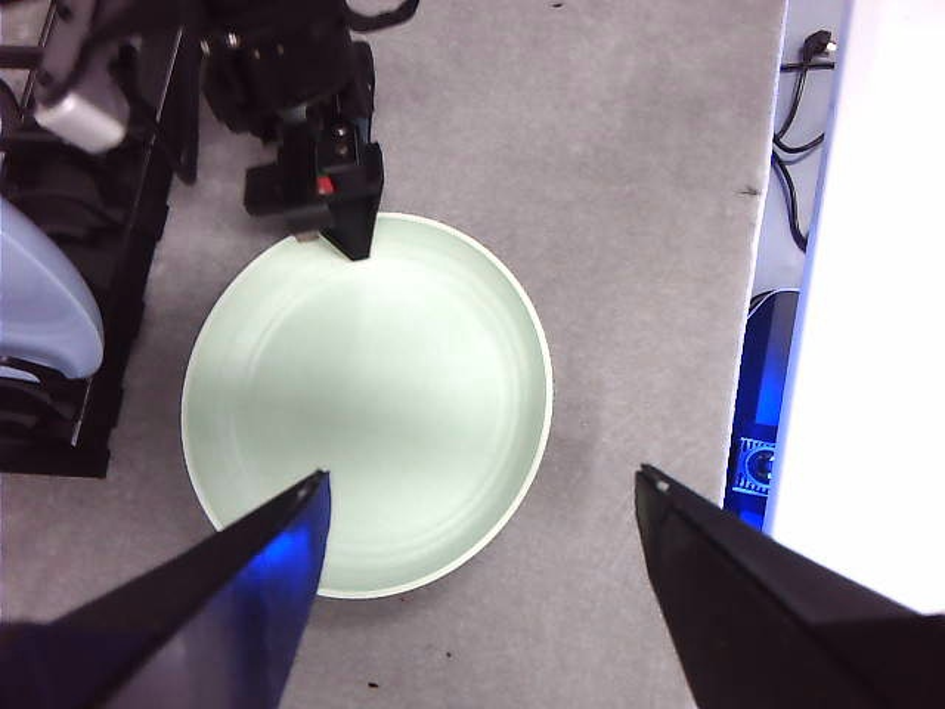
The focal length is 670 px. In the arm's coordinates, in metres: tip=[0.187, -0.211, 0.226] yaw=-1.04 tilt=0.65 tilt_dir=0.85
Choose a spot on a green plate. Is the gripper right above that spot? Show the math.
Green plate: pixel (369, 401)
Spot straight below the gripper: (586, 514)
Gap right in the image ≈ -0.114 m
Gap up in the image ≈ 0.061 m
Image right, in the arm's axes = (cos(yaw), sin(yaw)) = (cos(-1.04), sin(-1.04)) = (0.506, -0.862)
Image up, in the arm's axes = (-sin(yaw), cos(yaw)) = (0.862, 0.506)
Move = gap right × image right + gap up × image up = -0.114 × (0.506, -0.862) + 0.061 × (0.862, 0.506) = (-0.005, 0.129) m
Goal = tip + move = (0.187, -0.211) + (-0.005, 0.129) = (0.182, -0.082) m
Length of the move = √((-0.005)² + 0.129²) = 0.129 m
Lined up (within 0.02 m)? 0.129 ≥ 0.02, so no
